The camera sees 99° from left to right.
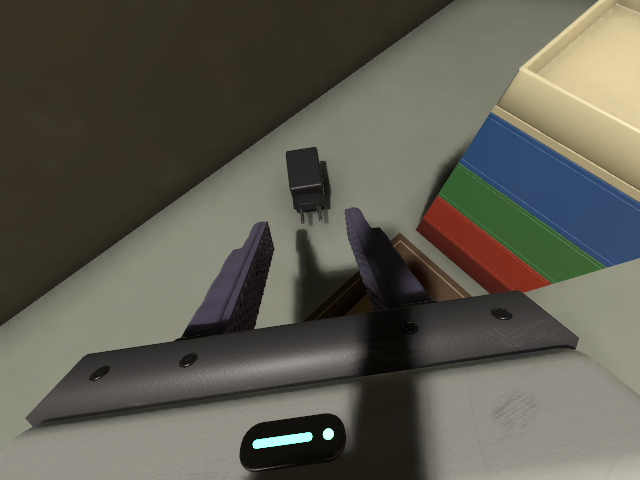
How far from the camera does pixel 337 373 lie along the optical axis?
6.1 centimetres

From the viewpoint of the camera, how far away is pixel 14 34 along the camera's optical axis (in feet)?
0.564

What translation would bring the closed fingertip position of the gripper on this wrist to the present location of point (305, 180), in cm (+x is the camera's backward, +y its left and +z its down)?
(-7.6, 0.7, -5.4)

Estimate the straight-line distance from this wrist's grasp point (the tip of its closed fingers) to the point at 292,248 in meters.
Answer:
0.114

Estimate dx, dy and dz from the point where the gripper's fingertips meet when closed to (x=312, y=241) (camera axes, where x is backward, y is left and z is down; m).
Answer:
(-0.111, 0.000, 0.010)

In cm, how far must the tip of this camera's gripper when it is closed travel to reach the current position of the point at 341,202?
13.8

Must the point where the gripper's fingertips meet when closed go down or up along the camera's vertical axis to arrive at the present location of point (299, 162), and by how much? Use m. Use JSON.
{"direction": "up", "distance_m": 0.076}

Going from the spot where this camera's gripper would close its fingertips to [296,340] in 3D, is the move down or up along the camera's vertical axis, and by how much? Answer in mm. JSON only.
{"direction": "down", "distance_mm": 35}

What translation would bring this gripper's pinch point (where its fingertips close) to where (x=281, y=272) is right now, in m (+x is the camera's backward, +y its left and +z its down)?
(-0.100, 0.035, 0.045)

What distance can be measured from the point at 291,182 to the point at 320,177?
0.031 meters

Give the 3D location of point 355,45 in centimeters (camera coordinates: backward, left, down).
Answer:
(-37.9, -5.0, -27.2)

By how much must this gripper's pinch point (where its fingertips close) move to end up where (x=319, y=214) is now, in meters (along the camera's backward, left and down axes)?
(-0.081, -0.008, -0.019)

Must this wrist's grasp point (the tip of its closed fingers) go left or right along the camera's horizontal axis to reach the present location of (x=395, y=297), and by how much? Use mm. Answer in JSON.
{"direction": "right", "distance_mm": 36}

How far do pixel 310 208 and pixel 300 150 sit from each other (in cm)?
6.5

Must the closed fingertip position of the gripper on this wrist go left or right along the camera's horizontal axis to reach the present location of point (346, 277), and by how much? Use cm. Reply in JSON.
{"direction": "right", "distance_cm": 3.8}

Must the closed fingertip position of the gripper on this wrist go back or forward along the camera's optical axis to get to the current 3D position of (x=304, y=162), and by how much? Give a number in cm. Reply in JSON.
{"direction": "forward", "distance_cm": 8.5}

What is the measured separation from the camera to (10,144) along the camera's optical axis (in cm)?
20.7

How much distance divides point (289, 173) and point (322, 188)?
39 millimetres

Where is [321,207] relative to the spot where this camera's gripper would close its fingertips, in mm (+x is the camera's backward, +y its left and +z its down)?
(-93, -10, -28)

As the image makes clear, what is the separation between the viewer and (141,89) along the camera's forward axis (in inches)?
9.45
